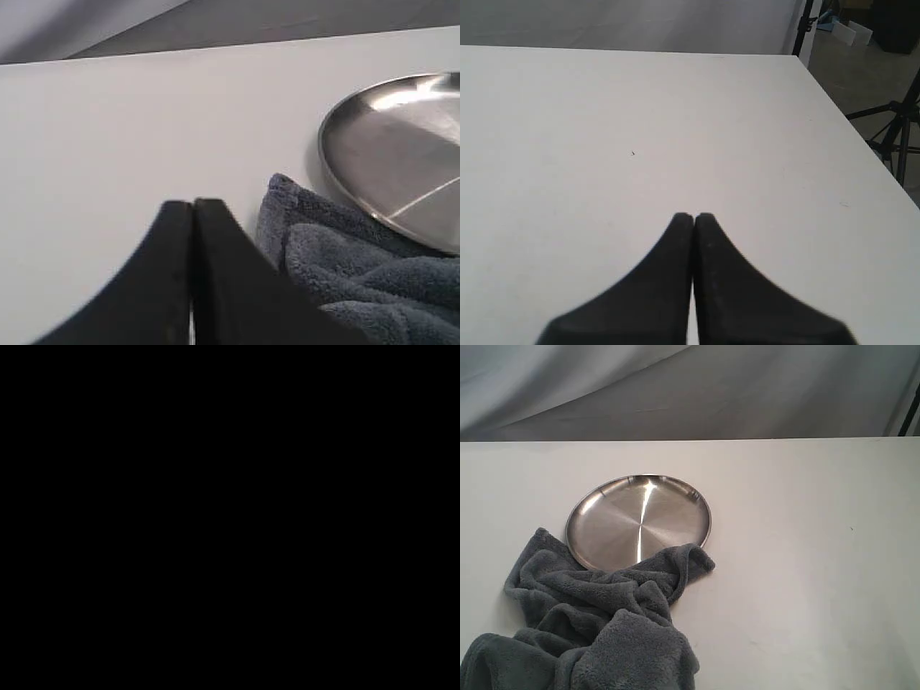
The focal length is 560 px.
**What's the forward offset of the plate at (451, 150) from the fingertips along the tool axis?**
12.2 inches.

**What's the forward offset of the towel at (394, 286) from the fingertips along the tool axis?**
6.0 inches.

**Relative to the gripper's current aim, how far over and up or down is the towel at (394, 286)?**
Right: 4.4 inches / down: 4.9 inches.

**The plate at (451, 150) - right of the hand or not? Write 1 for yes and 0 for no.**
1

